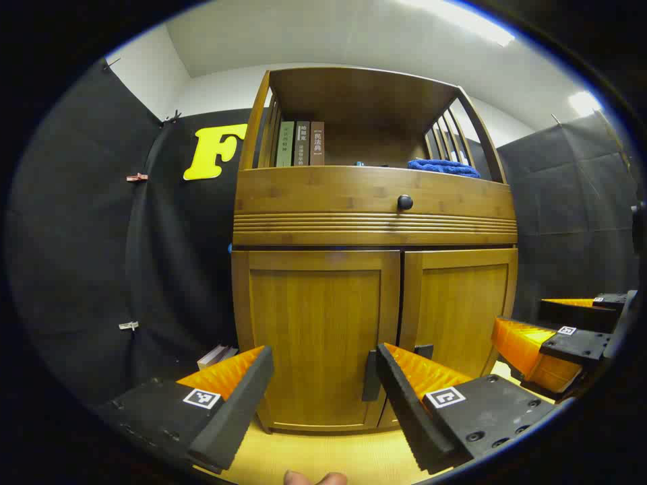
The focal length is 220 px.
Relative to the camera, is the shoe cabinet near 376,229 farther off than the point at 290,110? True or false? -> False
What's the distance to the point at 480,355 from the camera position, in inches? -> 13 in.
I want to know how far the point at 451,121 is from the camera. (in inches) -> Depth: 22 in.
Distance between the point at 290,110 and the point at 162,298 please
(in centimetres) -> That's roughly 98 cm.
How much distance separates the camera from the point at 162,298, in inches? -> Looks like 27 in.
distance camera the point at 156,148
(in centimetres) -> Depth: 72 cm.
